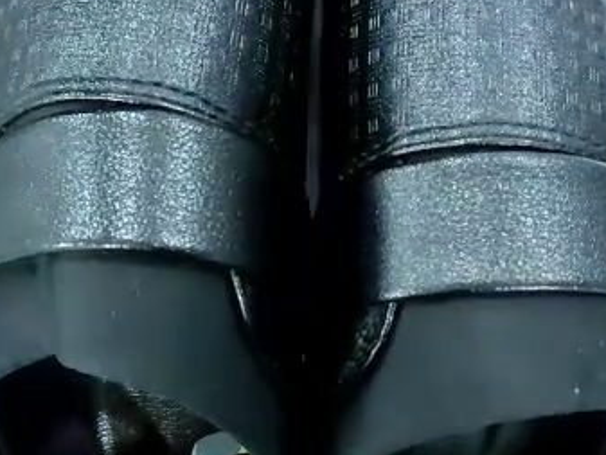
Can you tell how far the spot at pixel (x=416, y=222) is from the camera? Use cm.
Approximately 9.6 cm.
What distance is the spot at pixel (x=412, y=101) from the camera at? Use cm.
It's 10.2 cm away.
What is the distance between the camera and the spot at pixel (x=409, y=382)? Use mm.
The spot at pixel (x=409, y=382) sits about 92 mm away.
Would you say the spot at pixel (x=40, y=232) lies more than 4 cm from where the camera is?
yes
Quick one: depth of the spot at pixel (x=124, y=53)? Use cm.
Depth: 9.9 cm.
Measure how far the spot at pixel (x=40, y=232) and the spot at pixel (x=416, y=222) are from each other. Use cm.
roughly 5.7 cm
